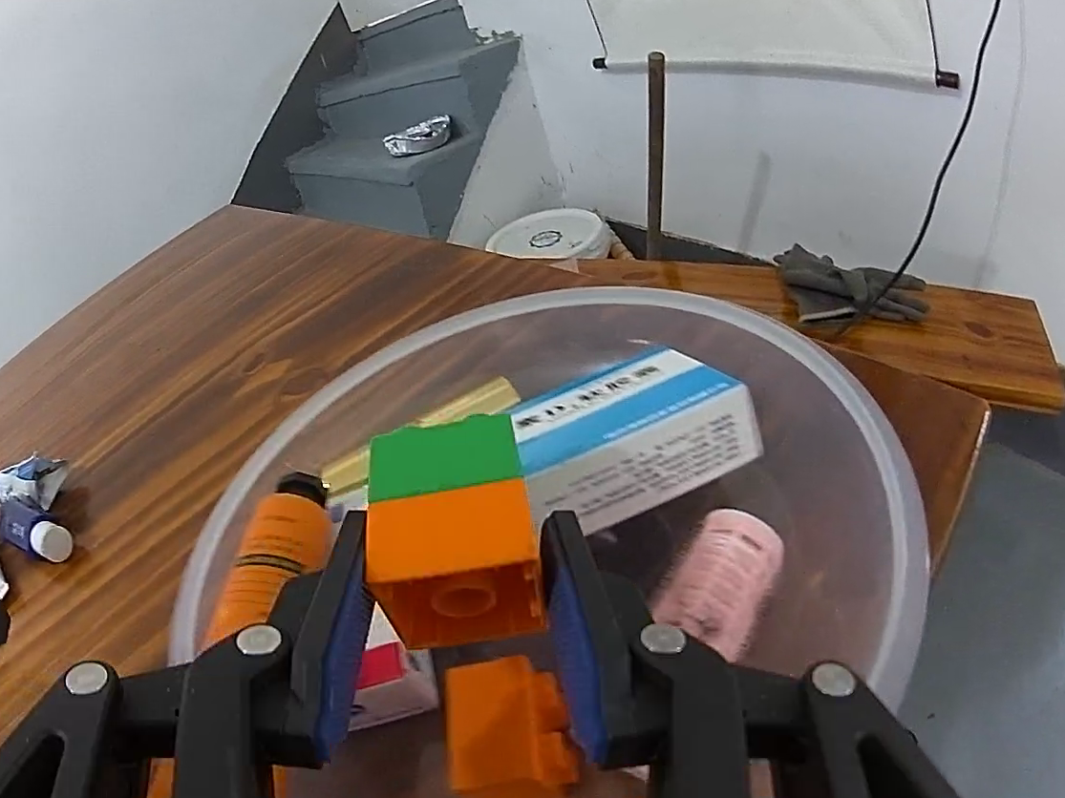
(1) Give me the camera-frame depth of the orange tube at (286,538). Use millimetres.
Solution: 157 mm
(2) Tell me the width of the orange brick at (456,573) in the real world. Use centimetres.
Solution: 3.1 cm
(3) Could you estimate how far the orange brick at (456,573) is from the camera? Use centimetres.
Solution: 9.9 cm
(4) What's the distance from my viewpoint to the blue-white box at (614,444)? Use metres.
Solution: 0.147 m
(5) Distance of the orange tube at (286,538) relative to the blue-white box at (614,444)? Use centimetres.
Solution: 9.4 cm
